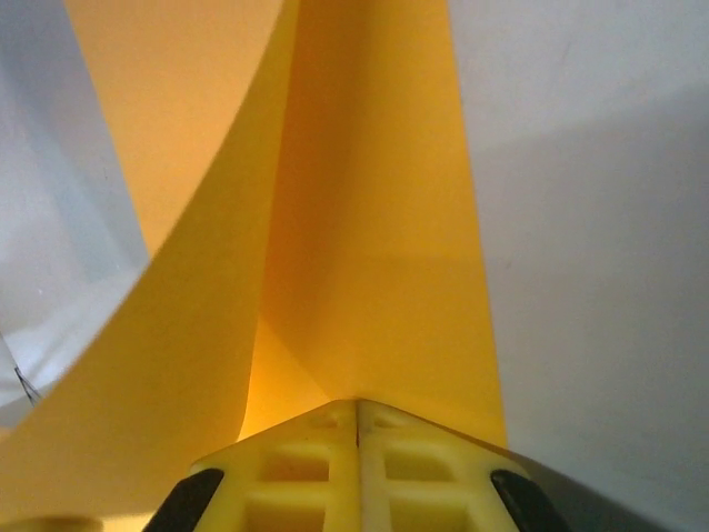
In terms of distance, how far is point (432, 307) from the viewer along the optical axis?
0.070m

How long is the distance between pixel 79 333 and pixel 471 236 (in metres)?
0.272

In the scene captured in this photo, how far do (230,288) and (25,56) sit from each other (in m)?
0.142

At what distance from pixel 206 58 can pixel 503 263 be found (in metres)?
0.068

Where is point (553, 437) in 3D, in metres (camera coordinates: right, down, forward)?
(0.030, 0.026, 0.065)

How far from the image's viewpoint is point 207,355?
77mm

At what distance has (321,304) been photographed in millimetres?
88

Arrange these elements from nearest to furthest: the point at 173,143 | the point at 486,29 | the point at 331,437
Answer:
the point at 486,29
the point at 331,437
the point at 173,143

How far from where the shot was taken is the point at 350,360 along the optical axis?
0.291ft

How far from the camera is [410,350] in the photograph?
0.077 metres

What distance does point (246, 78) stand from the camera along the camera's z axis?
78 mm

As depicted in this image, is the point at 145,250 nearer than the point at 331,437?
No

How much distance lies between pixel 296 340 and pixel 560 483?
5.8cm

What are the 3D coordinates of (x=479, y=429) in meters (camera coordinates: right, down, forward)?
(0.021, 0.027, 0.073)

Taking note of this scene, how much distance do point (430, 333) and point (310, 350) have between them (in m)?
0.034

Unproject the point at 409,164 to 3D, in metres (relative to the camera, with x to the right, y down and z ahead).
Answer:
(0.008, -0.015, 0.063)

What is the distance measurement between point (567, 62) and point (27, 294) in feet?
1.303

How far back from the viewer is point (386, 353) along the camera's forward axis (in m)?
0.081

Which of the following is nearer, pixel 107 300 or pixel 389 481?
pixel 389 481

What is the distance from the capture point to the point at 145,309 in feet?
0.219

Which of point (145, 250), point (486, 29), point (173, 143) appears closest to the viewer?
point (486, 29)

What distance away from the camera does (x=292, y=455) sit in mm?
72

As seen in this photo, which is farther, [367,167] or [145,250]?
[145,250]
